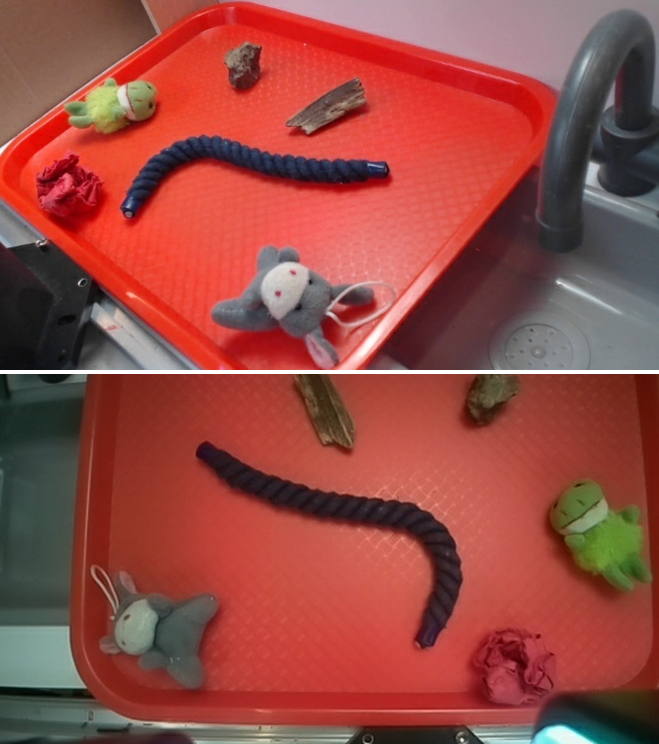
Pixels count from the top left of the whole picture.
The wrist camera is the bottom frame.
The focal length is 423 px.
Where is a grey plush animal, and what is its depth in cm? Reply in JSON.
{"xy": [160, 629], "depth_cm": 25.5}
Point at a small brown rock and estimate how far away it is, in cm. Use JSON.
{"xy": [493, 389], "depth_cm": 26.5}
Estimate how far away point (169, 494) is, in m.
0.282
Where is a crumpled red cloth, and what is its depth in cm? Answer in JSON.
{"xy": [515, 666], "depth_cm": 26.3}
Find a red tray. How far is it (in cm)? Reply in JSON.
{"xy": [372, 710], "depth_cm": 26.0}
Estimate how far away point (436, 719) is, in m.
0.261
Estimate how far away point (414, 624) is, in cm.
27.7
